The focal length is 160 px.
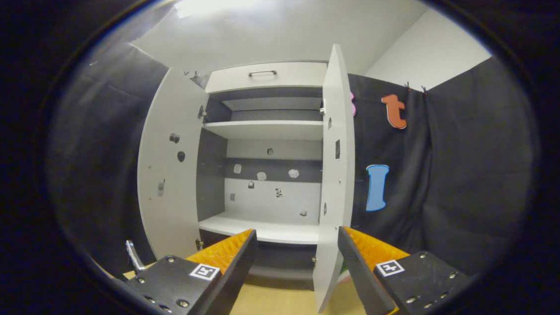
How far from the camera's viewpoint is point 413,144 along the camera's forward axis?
31.81 inches

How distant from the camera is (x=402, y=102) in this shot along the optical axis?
0.860 metres

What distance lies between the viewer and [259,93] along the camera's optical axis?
0.611 meters

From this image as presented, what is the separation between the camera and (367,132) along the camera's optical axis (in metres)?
0.850

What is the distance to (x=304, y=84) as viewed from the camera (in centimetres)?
53.6

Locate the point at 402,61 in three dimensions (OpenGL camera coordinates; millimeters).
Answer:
(1483, 1430, -1203)

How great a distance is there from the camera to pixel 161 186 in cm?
36.0

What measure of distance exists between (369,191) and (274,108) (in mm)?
753

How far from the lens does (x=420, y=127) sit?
0.801m

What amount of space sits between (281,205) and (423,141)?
1.066 metres

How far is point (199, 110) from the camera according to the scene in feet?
1.739

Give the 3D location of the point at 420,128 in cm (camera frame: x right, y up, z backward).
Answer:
(99.4, 25.7, -80.1)

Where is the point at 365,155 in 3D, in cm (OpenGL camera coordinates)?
(49.9, 1.6, -83.5)

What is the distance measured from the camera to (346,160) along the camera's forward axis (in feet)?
0.771

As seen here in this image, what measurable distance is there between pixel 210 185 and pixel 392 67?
2.533 m

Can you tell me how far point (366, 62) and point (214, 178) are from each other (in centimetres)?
316.1

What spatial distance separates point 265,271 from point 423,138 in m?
1.342

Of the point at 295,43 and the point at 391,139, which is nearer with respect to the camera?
the point at 391,139

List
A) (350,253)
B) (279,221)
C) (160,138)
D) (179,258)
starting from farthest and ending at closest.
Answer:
(279,221) → (160,138) → (350,253) → (179,258)

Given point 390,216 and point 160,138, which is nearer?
point 160,138

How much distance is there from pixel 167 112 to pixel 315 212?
792 mm

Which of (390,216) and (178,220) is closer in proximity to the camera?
(178,220)

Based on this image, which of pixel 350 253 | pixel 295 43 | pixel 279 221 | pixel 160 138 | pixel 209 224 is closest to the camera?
pixel 350 253
